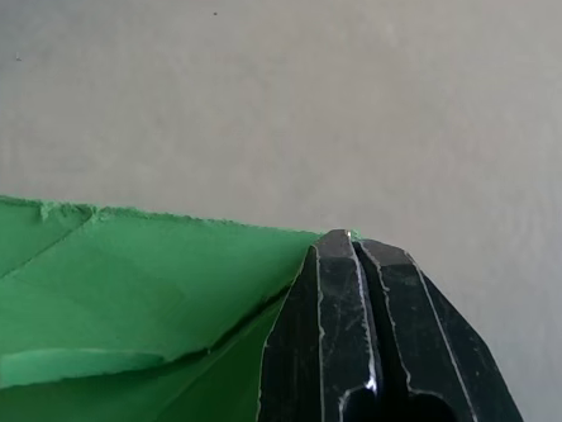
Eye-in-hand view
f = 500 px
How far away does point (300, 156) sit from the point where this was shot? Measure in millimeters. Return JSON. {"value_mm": 123}
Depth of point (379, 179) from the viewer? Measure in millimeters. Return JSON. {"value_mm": 120}
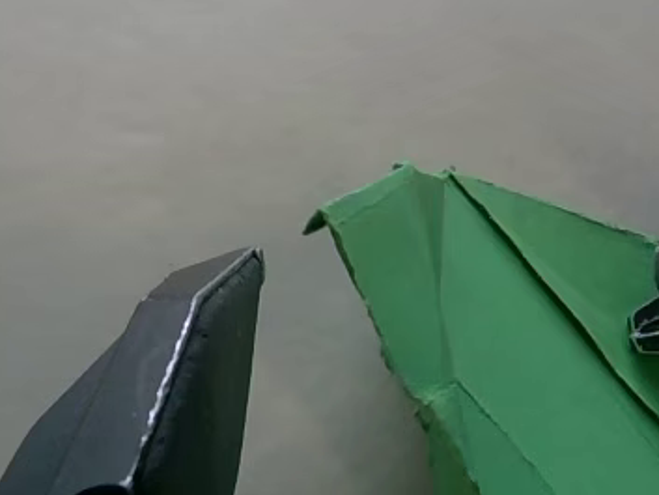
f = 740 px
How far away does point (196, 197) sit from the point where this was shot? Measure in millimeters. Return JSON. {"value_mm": 142}
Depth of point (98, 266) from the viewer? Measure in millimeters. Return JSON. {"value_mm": 130}
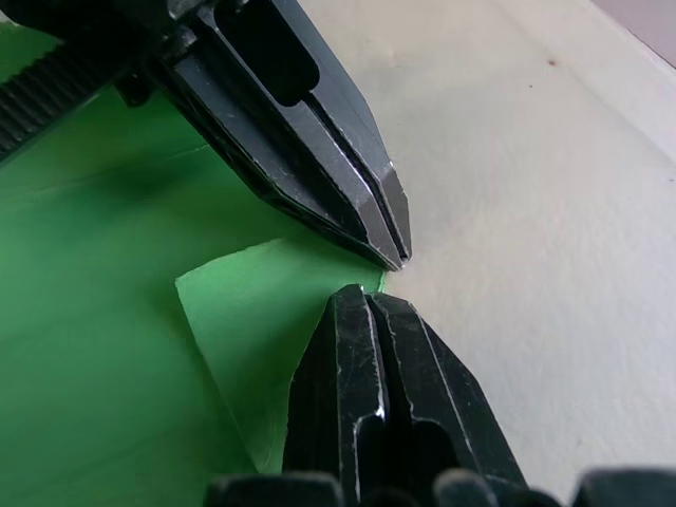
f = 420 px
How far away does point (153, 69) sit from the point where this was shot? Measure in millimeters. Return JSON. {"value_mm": 86}
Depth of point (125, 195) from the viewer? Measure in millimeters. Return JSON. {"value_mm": 111}
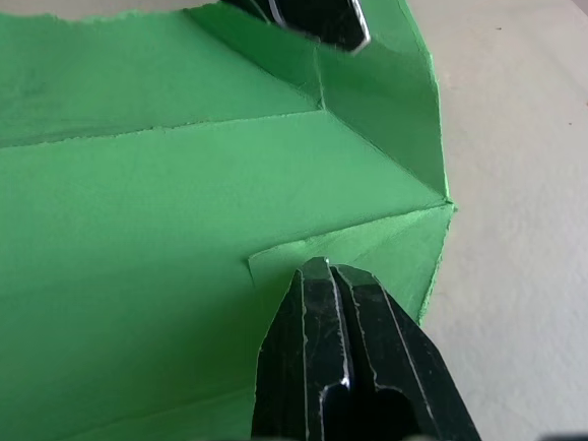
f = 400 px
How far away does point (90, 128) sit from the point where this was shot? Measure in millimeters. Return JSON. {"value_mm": 125}
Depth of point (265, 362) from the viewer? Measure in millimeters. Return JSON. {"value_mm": 65}
